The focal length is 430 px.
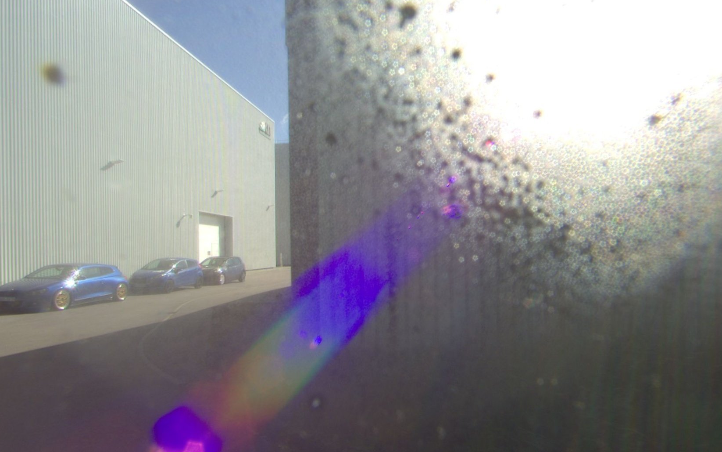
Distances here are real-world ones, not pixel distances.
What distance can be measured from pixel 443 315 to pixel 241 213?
1325 inches

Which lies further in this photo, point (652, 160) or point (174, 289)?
point (174, 289)

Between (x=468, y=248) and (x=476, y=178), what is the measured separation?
2.63 ft

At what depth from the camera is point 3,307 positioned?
12612 mm

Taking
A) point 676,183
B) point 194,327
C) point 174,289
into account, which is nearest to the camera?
point 676,183

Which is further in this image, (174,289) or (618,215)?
(174,289)

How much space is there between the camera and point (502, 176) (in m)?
5.01

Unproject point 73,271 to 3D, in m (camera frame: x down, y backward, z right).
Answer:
(1.40, -14.03, -9.13)

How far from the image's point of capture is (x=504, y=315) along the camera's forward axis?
13.3ft

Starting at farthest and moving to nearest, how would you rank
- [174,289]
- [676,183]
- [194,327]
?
1. [174,289]
2. [194,327]
3. [676,183]

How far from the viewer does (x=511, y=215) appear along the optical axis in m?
4.97

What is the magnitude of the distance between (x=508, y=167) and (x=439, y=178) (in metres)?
0.80

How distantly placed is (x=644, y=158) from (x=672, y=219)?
2.39 ft

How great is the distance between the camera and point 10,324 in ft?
33.9

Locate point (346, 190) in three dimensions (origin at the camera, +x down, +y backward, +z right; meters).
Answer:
(-0.41, -5.35, -0.17)

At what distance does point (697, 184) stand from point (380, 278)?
145 inches

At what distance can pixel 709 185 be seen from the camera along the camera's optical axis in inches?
183

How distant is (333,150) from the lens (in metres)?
5.34

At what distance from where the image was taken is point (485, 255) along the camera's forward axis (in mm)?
5016

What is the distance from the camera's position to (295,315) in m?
5.26

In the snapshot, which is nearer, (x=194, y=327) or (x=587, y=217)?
(x=587, y=217)

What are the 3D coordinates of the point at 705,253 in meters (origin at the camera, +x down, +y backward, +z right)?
(0.29, -4.64, 3.86)

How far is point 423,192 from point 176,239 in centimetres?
2558
